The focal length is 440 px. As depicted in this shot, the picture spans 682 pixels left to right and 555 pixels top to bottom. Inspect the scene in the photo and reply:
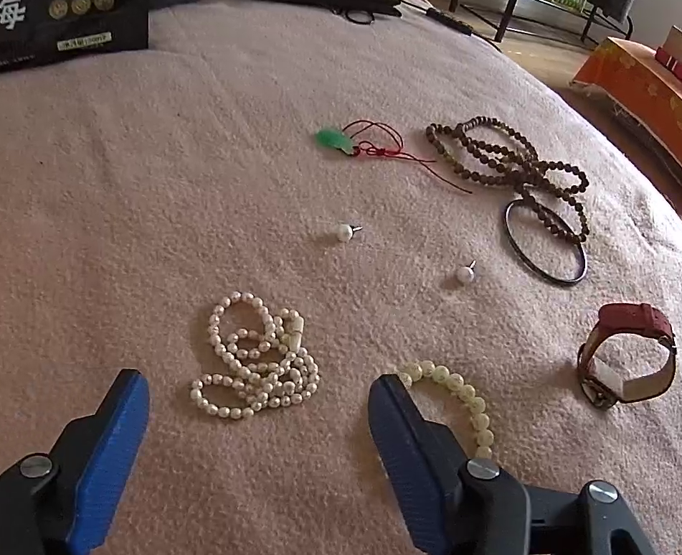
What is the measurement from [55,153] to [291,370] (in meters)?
0.190

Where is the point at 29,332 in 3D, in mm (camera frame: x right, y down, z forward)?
(-128, 24, 150)

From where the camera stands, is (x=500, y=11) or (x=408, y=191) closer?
(x=408, y=191)

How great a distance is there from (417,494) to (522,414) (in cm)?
13.3

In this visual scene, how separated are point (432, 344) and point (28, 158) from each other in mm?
248

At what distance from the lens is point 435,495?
0.073 m

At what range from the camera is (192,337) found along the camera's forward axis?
0.171 m

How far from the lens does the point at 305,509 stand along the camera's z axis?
0.470 feet

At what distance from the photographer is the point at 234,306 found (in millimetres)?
186

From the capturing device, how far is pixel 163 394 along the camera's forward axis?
15.4 cm

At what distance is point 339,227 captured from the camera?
0.741 feet

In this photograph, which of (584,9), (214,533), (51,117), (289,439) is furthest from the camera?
(584,9)

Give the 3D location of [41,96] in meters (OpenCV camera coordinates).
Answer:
(-0.211, -0.133, 0.248)

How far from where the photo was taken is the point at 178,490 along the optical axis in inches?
5.29

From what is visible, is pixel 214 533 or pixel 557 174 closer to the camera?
pixel 214 533

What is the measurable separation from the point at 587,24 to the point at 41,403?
344.9 cm

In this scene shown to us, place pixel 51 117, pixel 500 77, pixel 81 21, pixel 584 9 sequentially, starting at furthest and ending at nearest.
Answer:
pixel 584 9, pixel 500 77, pixel 81 21, pixel 51 117

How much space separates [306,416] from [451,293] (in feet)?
0.332

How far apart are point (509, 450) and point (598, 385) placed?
0.074m

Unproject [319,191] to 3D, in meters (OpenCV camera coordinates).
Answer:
(-0.011, -0.048, 0.243)

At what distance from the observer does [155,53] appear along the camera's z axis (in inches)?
12.42

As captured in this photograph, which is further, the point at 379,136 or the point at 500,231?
the point at 379,136

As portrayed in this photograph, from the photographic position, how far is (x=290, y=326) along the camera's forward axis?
7.33 inches
